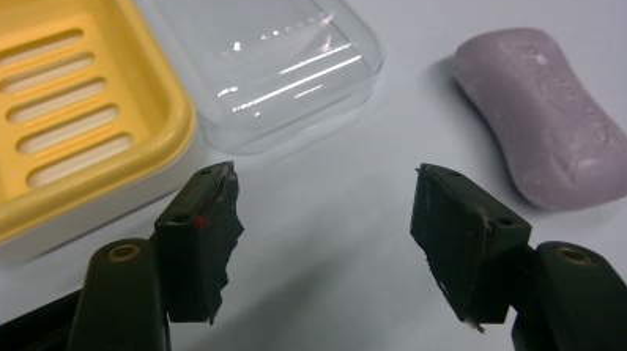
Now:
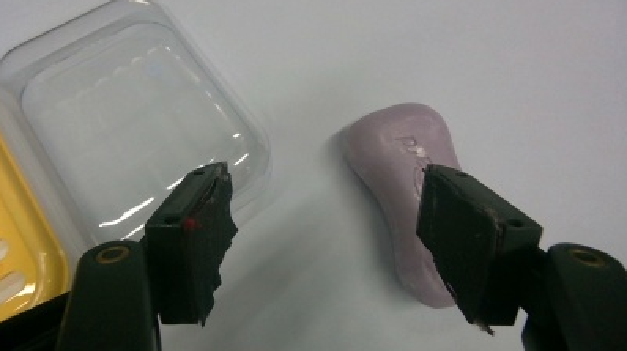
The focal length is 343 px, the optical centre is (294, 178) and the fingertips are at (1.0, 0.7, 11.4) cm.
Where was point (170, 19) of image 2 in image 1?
out of view
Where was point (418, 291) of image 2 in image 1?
[543, 188]
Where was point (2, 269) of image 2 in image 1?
[112, 128]
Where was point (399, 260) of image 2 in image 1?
[515, 162]
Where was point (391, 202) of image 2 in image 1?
[501, 110]
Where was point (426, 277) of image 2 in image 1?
[554, 171]
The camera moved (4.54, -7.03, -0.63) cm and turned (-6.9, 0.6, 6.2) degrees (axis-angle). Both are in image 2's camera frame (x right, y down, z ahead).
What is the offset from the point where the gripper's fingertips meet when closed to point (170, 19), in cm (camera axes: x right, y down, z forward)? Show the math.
In image 1: out of view, so can't triangulate
Depth ≈ 20.7 cm
Right of the camera = (x − centre x) × depth / focal length = (170 − 294) × 20.7 / 343 = -7.5 cm
Down from the camera = (y − centre y) × depth / focal length = (19 − 178) × 20.7 / 343 = -9.6 cm
Offset = (right, down, depth) − fingertips = (-7.5, -9.6, 20.7) − (1.0, 0.7, 11.4) = (-8.5, -10.3, 9.3) cm
Is that point where the fingertips would close? no
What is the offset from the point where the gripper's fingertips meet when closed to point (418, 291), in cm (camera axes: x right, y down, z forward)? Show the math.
In image 1: (543, 188)
Lens distortion: small
With the camera's turn undone = (543, 188) rotated by (6.9, -0.6, -6.2) degrees = (537, 120)
Disparity in y = 120 − 291 = -171 px
Pixels from centre = 120 − 178 = -58 px
Depth = (focal length × move down − pixels from centre × move ahead) / disparity = (343 × (-7.03) − (-58) × (-0.63)) / (-171) = (-2411.29 − 36.54) / (-171) = -2447.83 / (-171) = 14.3 cm
Right of the camera = (x − centre x) × depth / focal length = (418 − 294) × 14.3 / 343 = 5.2 cm
Down from the camera = (y − centre y) × depth / focal length = (291 − 178) × 14.3 / 343 = 4.7 cm
Offset = (right, down, depth) − fingertips = (5.2, 4.7, 14.3) − (1.0, 0.7, 11.4) = (4.2, 4.0, 2.9) cm
Is that point where the fingertips would close? no
